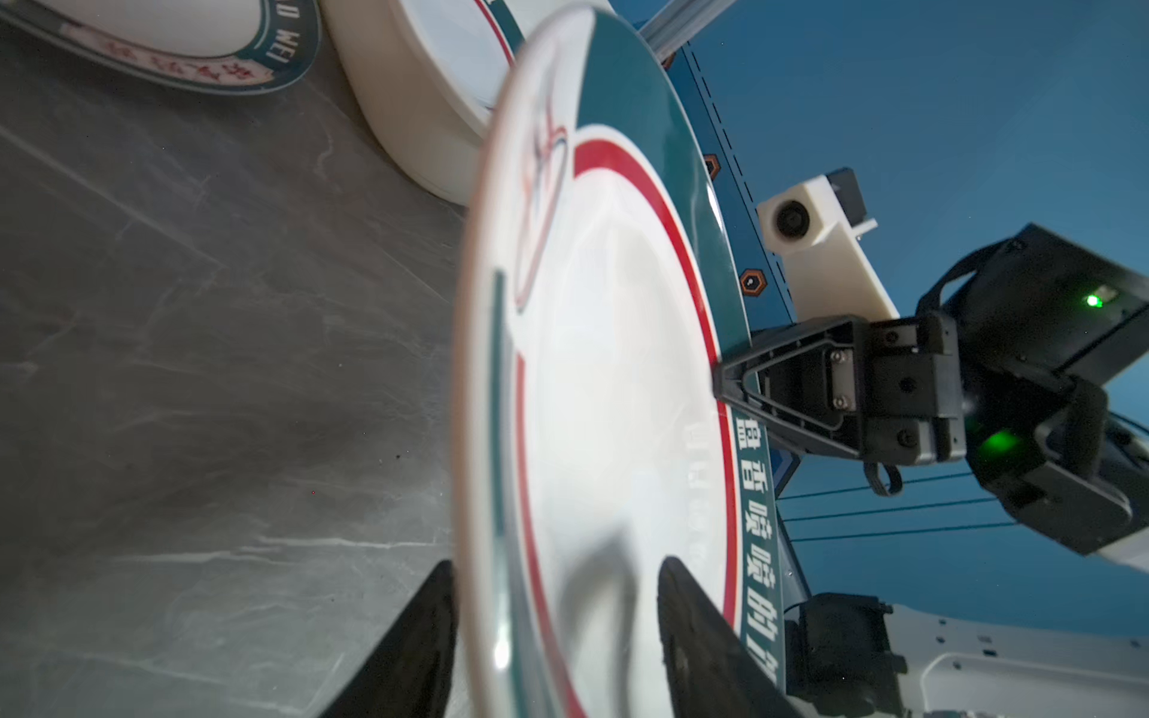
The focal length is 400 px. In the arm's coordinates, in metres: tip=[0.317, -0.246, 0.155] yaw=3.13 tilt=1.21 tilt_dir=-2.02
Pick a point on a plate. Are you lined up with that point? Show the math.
Plate: at (612, 472)
Spot straight below the gripper: (306, 600)
Gap right in the picture ≈ 0.010 m
Gap up in the picture ≈ 0.025 m
Picture right, in the arm's axes = (cos(yaw), sin(yaw)) = (cos(3.13), sin(3.13)) = (-1.000, 0.012)
Picture up, in the arm's axes = (-sin(yaw), cos(yaw)) = (-0.012, -1.000)
Move = gap right × picture right + gap up × picture up = 0.010 × (-1.000, 0.012) + 0.025 × (-0.012, -1.000) = (-0.010, -0.025) m
Target = tip + move = (0.317, -0.246) + (-0.010, -0.025) = (0.307, -0.271) m
Length of the move = √((-0.010)² + (-0.025)²) = 0.027 m
Lined up (within 0.02 m)? 0.027 ≥ 0.02, so no
